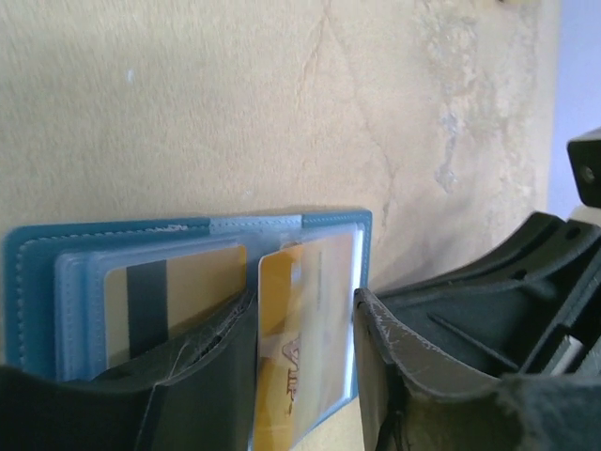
### Could you figure out which of the point at (543, 131) and the point at (333, 321) is farther away?
point at (543, 131)

### From the viewpoint of this shot, is the point at (301, 182) under 75 mm away? True or false?
False.

### Work out how far the point at (328, 211) is from the camera's viewpoint. Use mm. Just the number.
189

### Compute the depth of the point at (169, 263) in camera coordinates. Use mm. Just the number.
126

### How far is the point at (267, 232) from where the picture was taken in mm? Just the number.
160

### Can you tell how far the point at (559, 301) is from the camera in mm? Just the number.
177

